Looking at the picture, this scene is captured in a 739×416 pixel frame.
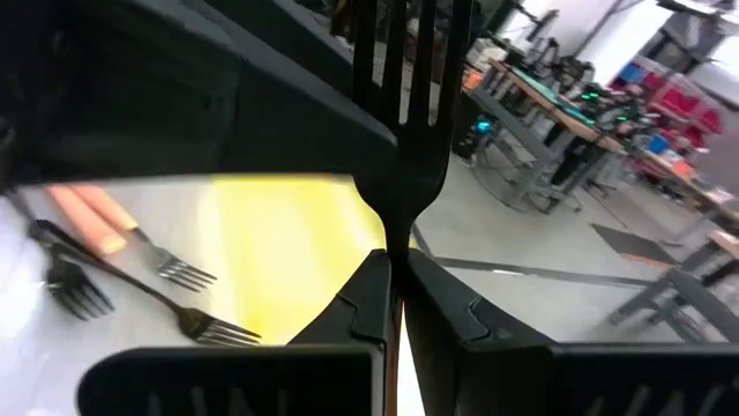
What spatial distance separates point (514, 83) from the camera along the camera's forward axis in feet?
11.29

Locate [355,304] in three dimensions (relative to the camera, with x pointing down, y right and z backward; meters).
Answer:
(0.019, -0.002, -0.072)

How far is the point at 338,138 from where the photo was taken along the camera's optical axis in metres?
0.08

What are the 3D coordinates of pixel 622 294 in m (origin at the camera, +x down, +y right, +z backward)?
(0.703, 2.037, -2.975)

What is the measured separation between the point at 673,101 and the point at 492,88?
2.87 m

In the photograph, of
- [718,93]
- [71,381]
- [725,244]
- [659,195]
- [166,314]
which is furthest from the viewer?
[659,195]

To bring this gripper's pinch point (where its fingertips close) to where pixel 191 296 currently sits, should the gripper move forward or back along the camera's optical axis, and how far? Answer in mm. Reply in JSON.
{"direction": "forward", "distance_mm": 214}

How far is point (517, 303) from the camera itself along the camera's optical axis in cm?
218.8

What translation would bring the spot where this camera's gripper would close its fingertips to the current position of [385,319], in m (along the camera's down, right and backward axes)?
(0.002, -0.007, 0.042)

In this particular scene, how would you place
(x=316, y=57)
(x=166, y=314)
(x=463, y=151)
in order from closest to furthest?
(x=316, y=57) → (x=166, y=314) → (x=463, y=151)

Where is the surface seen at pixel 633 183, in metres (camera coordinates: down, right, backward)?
(-0.318, 3.726, -5.229)

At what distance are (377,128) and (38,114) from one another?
0.06m

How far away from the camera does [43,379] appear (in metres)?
0.23

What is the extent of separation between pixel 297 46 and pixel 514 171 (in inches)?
151.36

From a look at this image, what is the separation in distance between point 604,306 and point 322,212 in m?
2.88

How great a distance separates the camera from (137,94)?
0.07 m

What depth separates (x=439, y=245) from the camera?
2280 mm

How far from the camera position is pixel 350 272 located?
44.0cm

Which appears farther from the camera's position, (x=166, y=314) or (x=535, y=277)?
(x=535, y=277)

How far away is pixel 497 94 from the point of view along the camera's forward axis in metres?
3.67

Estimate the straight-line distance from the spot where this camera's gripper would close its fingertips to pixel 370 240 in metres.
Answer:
0.39

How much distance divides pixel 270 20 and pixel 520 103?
384.5cm

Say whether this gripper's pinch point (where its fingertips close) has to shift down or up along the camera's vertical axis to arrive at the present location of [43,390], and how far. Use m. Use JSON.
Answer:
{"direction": "down", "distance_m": 0.095}

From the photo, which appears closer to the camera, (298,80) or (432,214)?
(298,80)

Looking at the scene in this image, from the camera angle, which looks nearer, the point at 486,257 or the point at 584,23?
the point at 486,257

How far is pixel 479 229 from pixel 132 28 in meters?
2.77

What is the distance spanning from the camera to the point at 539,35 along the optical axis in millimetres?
3982
